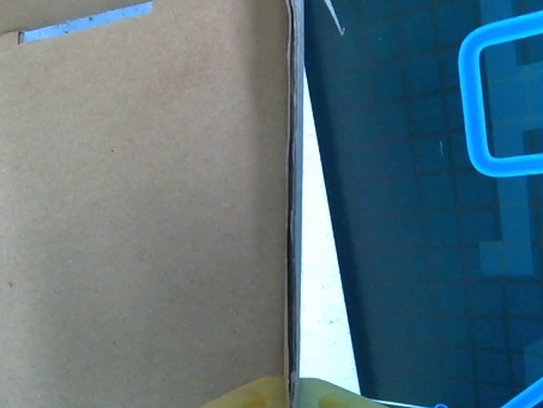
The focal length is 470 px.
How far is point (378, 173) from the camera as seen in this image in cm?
48.3

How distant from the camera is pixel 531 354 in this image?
1.453ft

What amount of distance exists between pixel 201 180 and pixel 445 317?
0.397 metres

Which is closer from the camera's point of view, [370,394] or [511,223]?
[511,223]

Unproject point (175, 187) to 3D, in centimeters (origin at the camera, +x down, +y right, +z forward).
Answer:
(-0.6, -3.5, 17.3)

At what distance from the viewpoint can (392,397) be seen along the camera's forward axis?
53.7 centimetres

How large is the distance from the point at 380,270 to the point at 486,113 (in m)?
0.193

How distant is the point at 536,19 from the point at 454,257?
222 millimetres

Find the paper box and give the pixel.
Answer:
(94,234)

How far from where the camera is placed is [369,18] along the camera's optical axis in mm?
452

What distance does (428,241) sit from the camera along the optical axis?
472 mm

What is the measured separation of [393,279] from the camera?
50.2 centimetres

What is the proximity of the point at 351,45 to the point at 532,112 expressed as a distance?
0.178 meters

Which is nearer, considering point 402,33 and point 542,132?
point 542,132

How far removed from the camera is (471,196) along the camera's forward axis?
0.439 m

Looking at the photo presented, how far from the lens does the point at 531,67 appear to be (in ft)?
1.284

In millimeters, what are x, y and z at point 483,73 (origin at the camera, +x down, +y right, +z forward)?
(-114, 187, 411)

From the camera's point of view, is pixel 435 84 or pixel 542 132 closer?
pixel 542 132

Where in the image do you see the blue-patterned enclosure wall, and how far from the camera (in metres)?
(523, 173), 0.413 metres
